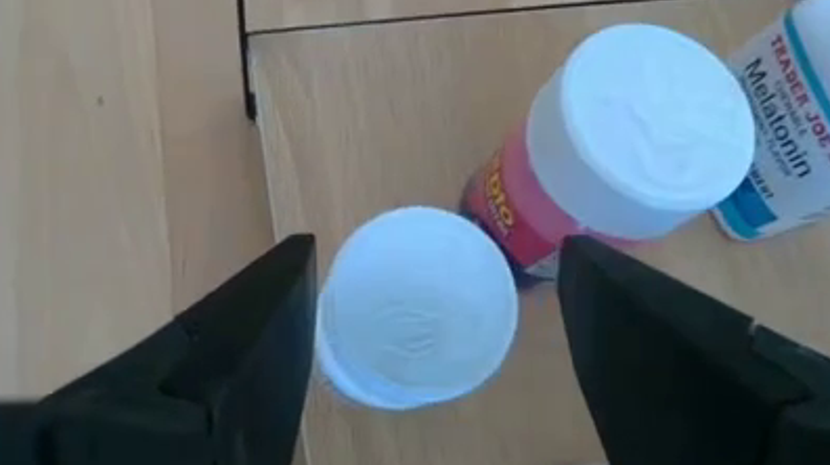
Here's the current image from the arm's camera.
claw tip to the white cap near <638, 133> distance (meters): 0.05
